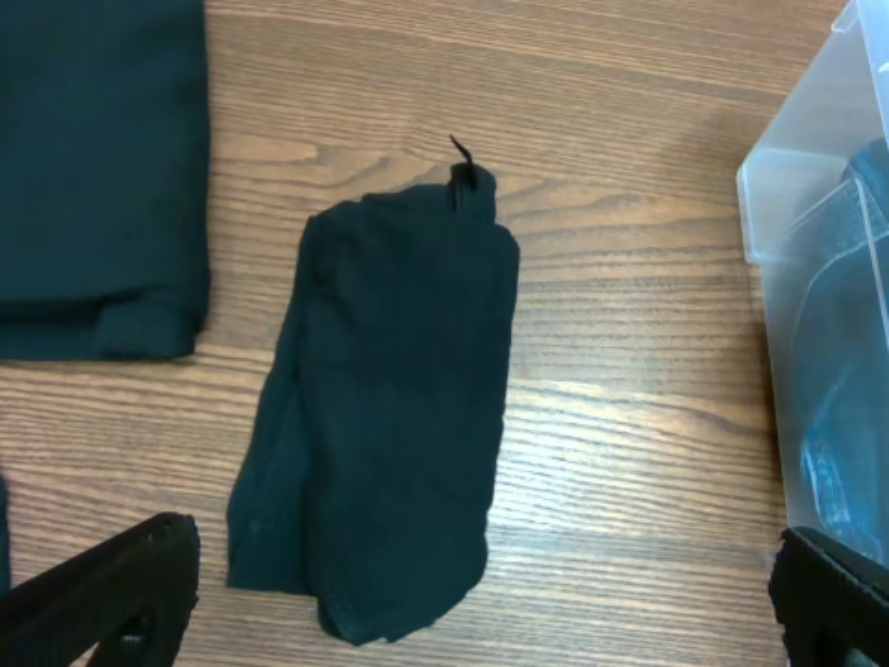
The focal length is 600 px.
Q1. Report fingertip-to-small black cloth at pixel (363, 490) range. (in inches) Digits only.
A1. 6.2

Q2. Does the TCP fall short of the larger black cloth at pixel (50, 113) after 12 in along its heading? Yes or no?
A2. no

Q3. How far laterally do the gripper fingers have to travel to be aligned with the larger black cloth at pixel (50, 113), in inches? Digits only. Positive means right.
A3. -7.7

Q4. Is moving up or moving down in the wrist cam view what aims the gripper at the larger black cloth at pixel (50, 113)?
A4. up

